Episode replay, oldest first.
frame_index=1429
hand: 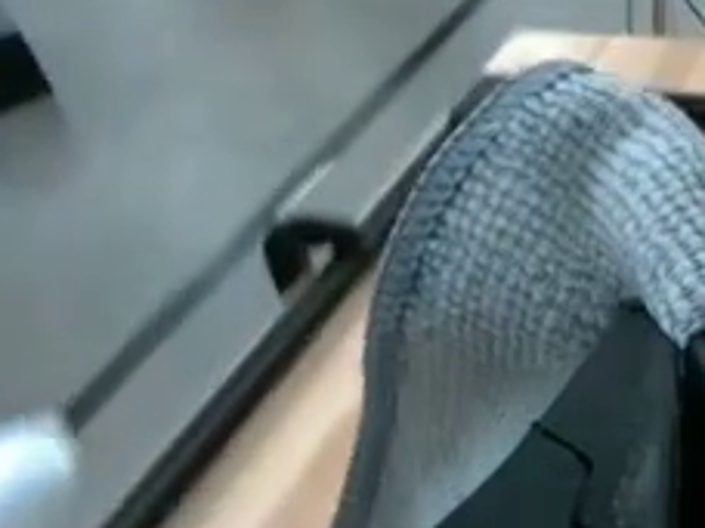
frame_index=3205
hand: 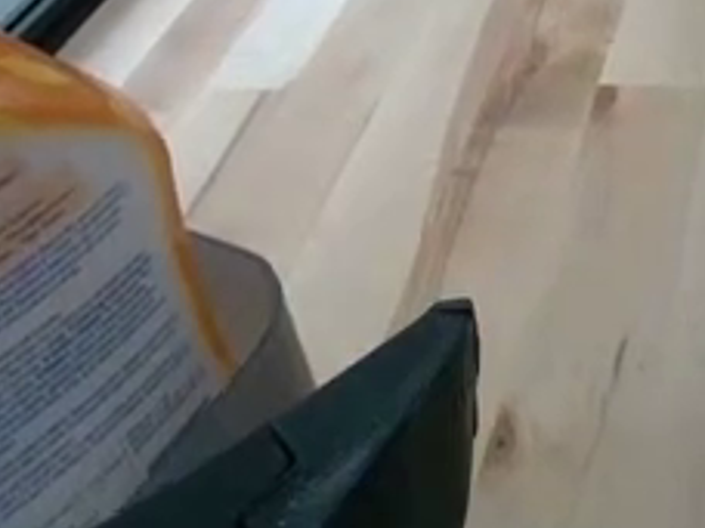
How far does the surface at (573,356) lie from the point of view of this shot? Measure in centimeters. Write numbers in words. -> Twenty-nine centimetres.
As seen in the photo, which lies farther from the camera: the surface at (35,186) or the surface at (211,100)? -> The surface at (211,100).
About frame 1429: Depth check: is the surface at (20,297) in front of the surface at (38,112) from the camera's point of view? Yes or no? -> Yes.
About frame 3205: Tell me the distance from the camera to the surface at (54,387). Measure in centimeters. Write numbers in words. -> Twenty-two centimetres.
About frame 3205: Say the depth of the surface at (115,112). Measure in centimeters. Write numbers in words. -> Twenty-two centimetres.
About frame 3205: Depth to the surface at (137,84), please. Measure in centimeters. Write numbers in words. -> Forty-seven centimetres.
